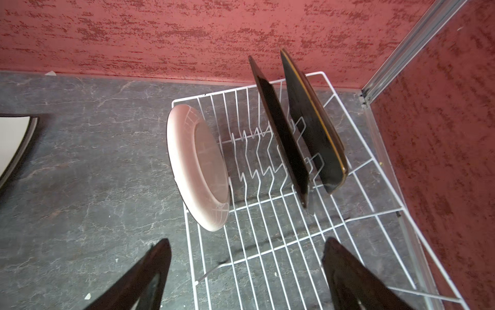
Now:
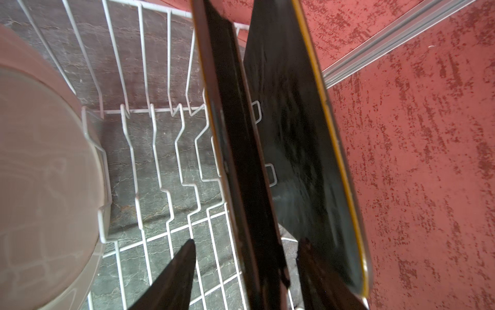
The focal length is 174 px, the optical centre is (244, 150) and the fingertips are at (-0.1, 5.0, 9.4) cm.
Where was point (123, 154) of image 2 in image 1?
[231, 164]
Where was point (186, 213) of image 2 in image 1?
[268, 195]
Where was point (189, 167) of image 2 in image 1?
[266, 168]
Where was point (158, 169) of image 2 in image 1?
[250, 170]
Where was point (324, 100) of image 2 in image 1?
[313, 103]
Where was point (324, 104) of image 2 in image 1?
[313, 105]
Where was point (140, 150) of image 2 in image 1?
[239, 161]
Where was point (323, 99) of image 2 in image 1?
[312, 104]
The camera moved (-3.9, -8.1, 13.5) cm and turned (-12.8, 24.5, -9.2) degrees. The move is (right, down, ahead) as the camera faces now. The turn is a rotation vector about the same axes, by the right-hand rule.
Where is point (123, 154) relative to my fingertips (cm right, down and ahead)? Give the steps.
In image 1: (231, 164)
Lens distortion: small
With the camera's turn undone = (231, 164) rotated by (12.8, -24.5, 9.2) degrees = (149, 114)
Parallax in y = 114 - 154 = -40 px
Pixels from centre = 114 - 150 = -36 px
Depth = (focal length * move down - pixels from centre * move ahead) / parallax = (174 * (-8.1) - (-36) * 13.5) / (-40) = (-1409.4 - (-486)) / (-40) = -923.4 / (-40) = 23.1 cm
Right of the camera = (x - centre x) * depth / focal length = (123 - 244) * 23.1 / 174 = -16.1 cm
Down from the camera = (y - centre y) * depth / focal length = (154 - 150) * 23.1 / 174 = 0.5 cm
From the fingertips = (right, down, depth) - fingertips = (-16.1, 0.5, 23.1) - (-0.1, 5.0, 9.4) = (-16.0, -4.5, 13.7) cm
If I closed now, would that point be between the fingertips? no
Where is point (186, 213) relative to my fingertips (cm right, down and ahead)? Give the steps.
In image 1: (268, 195)
Lens distortion: small
With the camera's turn undone = (268, 195) rotated by (12.8, -24.5, 9.2) degrees = (188, 153)
Parallax in y = 153 - 213 = -60 px
Pixels from centre = 153 - 150 = 3 px
Depth = (focal length * move down - pixels from centre * move ahead) / parallax = (174 * (-8.1) - 3 * 13.5) / (-60) = (-1409.4 - 40.5) / (-60) = -1449.9 / (-60) = 24.2 cm
Right of the camera: about -8.1 cm
Down from the camera: about 8.1 cm
From the fingertips = (right, down, depth) - fingertips = (-8.1, 8.1, 24.2) - (-0.1, 5.0, 9.4) = (-8.0, 3.1, 14.8) cm
If I closed now, would that point be between the fingertips? no
